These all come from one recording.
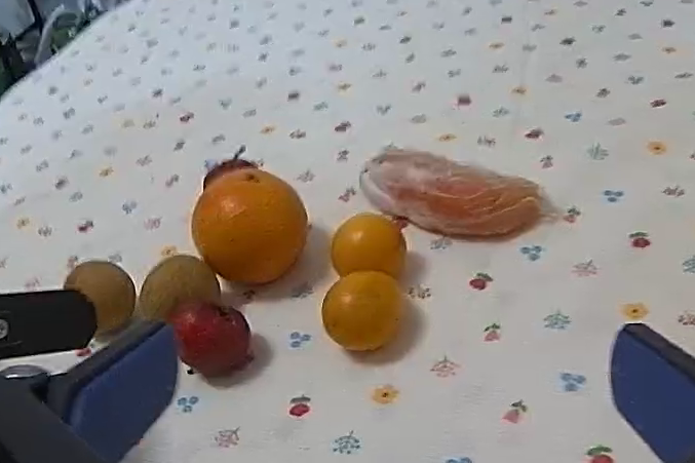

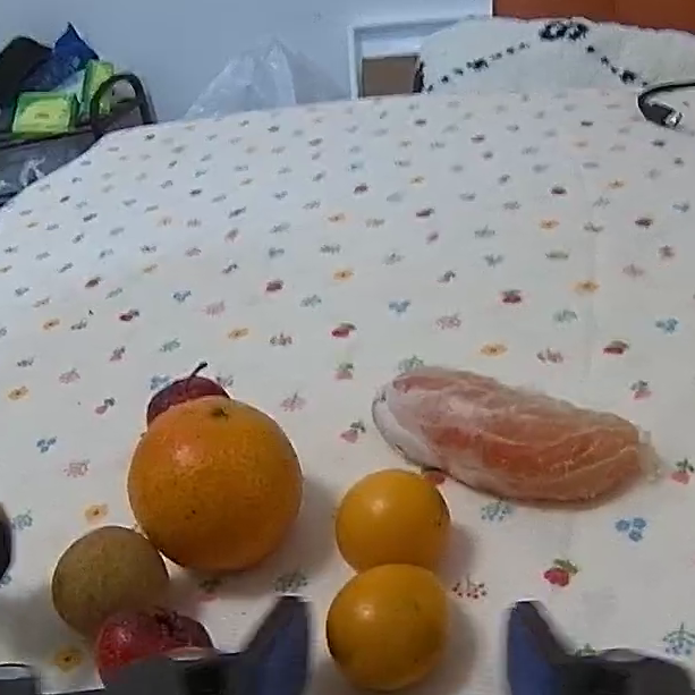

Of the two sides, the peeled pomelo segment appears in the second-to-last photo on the right.
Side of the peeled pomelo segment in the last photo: right.
